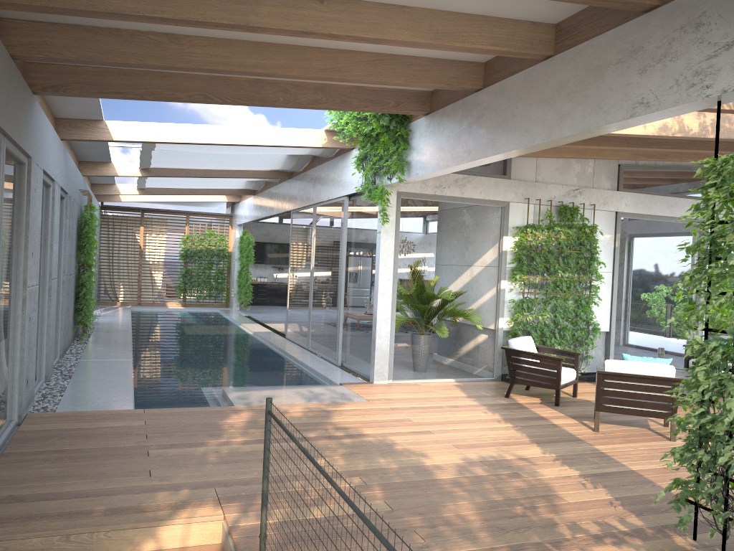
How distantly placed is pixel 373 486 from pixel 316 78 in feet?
11.6

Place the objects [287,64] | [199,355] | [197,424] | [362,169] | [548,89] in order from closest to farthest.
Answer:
[548,89], [287,64], [197,424], [362,169], [199,355]

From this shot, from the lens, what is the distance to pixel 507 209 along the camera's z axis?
9.37 meters

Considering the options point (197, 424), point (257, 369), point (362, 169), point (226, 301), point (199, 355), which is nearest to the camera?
point (197, 424)

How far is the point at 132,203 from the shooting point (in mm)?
20180

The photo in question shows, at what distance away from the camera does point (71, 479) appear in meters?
4.51

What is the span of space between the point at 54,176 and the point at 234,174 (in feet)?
19.3

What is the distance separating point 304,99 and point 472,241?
3523mm

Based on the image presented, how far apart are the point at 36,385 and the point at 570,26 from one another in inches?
268

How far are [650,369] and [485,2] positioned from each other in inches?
155

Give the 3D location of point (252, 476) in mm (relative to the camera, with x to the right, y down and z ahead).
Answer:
(-856, 1500, 4758)

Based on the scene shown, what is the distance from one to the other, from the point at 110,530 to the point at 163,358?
23.1 ft

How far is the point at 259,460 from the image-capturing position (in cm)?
514

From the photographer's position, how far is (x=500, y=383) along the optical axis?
9.19 metres

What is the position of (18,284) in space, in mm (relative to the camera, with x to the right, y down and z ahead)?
(-3207, 82, 5846)

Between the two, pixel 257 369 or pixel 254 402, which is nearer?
pixel 254 402

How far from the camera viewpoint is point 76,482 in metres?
4.45

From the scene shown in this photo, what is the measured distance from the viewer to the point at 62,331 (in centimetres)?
950

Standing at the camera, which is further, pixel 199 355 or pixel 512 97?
pixel 199 355

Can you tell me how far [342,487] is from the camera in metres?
4.61

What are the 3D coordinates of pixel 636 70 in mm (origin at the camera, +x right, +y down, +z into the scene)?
(1841, -1400, 4349)

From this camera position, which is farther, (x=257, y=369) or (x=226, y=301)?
(x=226, y=301)

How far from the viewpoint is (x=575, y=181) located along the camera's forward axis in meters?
9.82
